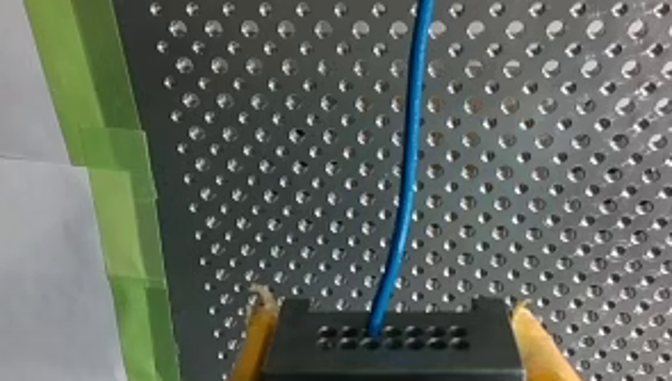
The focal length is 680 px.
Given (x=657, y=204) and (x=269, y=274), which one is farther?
(x=269, y=274)

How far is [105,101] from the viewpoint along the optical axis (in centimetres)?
41.4

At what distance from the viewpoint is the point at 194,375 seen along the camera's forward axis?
50.6 cm

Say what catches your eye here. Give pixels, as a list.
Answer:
- connector [395,345]

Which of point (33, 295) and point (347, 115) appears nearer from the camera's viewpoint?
point (347, 115)

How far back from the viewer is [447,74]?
37.1cm

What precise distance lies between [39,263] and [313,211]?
202 mm

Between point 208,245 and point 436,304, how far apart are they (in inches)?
6.04

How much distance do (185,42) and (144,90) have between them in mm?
40

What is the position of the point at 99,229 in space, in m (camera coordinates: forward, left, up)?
(0.458, 0.154, -0.026)

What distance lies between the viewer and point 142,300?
18.90 inches

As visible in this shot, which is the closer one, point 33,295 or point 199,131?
point 199,131

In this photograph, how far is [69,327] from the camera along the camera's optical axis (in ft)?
1.671

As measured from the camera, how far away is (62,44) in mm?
402

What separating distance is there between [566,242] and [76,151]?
0.302m

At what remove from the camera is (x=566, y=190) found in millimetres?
389

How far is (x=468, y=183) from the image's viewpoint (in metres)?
0.398

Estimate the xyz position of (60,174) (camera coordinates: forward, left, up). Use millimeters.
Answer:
(444, 171, 9)
